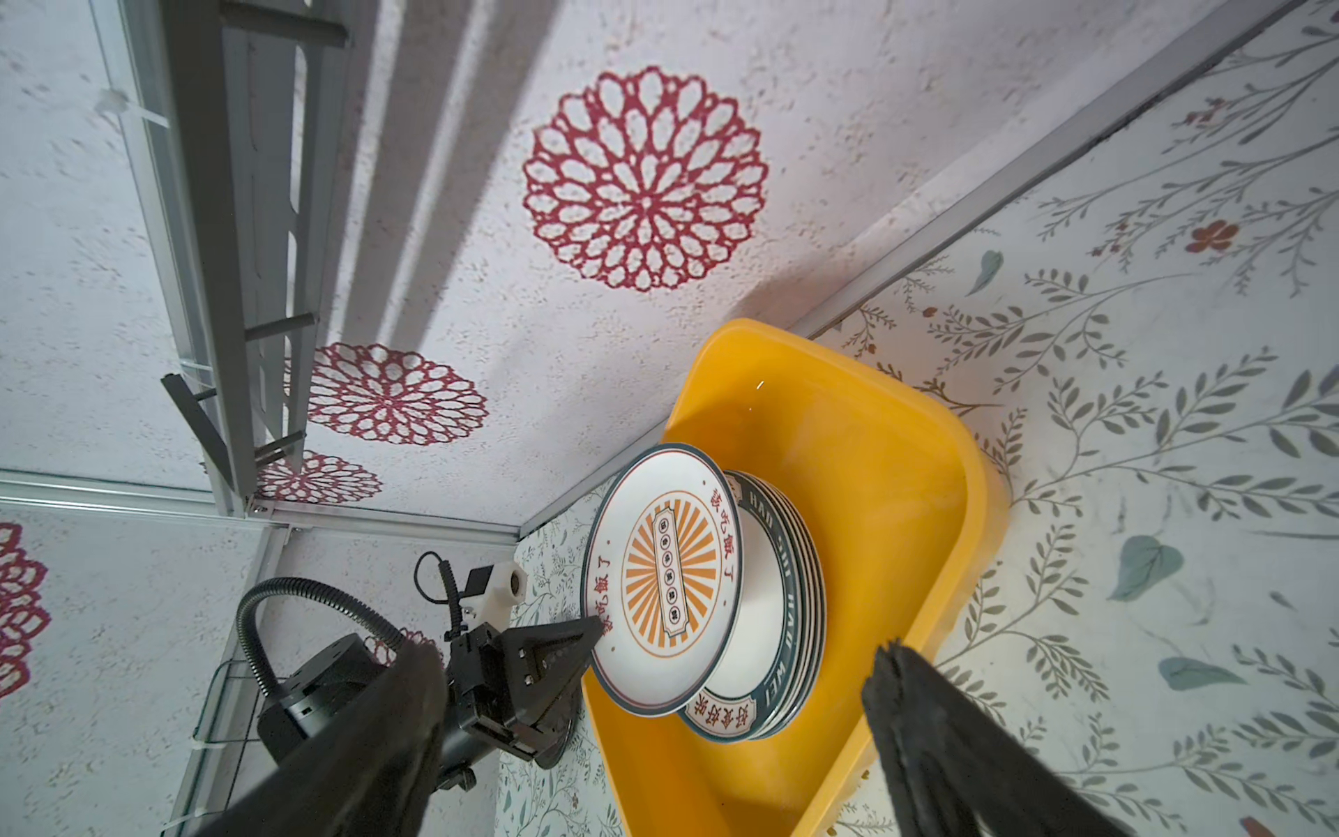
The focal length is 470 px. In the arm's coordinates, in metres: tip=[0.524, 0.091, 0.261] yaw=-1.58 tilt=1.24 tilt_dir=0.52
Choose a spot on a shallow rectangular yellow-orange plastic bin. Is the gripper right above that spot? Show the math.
Shallow rectangular yellow-orange plastic bin: at (869, 471)
Going straight down, the gripper lands at: (1088, 668)
Offset right in the image ≈ -0.079 m
Offset up in the image ≈ 0.113 m
Image right, in the arm's axes = (cos(yaw), sin(yaw)) = (cos(-1.58), sin(-1.58)) = (-0.009, -1.000)
Image up, in the arm's axes = (-sin(yaw), cos(yaw)) = (1.000, -0.009)
Move = offset right * image right + offset up * image up = -0.079 * (-0.009, -1.000) + 0.113 * (1.000, -0.009) = (0.114, 0.078) m
New position = tip + move = (0.524, 0.091) + (0.114, 0.078) = (0.638, 0.169) m
Distance to move = sqrt(0.114^2 + 0.078^2) = 0.138 m
Lined up (within 0.02 m)? 0.138 >= 0.02, so no
